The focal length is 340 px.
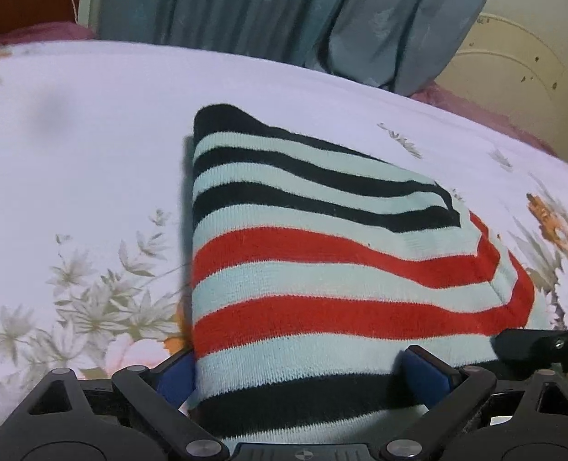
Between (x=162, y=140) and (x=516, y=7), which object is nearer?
(x=162, y=140)

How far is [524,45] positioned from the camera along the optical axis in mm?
1237

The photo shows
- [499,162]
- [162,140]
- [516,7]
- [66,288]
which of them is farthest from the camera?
[516,7]

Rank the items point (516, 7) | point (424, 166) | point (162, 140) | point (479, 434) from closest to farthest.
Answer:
point (479, 434), point (162, 140), point (424, 166), point (516, 7)

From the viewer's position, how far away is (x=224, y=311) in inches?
4.92

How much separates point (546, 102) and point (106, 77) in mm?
2197

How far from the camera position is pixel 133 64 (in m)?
0.327

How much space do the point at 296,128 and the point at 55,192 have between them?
21.9cm

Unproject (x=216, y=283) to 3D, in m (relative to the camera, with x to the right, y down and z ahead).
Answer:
(-0.027, 0.021, 0.133)

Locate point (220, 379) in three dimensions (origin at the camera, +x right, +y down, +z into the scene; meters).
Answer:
(-0.022, 0.051, 0.108)

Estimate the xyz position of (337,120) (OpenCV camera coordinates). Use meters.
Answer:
(0.057, -0.121, 0.357)

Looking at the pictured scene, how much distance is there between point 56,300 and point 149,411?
0.112m

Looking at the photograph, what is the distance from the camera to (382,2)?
1.086 m

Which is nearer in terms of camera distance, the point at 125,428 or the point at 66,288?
the point at 125,428

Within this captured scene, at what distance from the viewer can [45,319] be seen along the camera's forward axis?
0.136m

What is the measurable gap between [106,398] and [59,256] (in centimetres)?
11.7

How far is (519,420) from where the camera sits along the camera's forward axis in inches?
2.15

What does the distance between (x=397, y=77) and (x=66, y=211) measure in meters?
1.455

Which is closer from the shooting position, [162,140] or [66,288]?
[66,288]

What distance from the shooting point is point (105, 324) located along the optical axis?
0.479 feet

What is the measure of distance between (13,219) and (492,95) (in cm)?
195.8

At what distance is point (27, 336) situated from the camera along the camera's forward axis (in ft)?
0.419

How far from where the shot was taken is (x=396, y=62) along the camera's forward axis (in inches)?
50.99
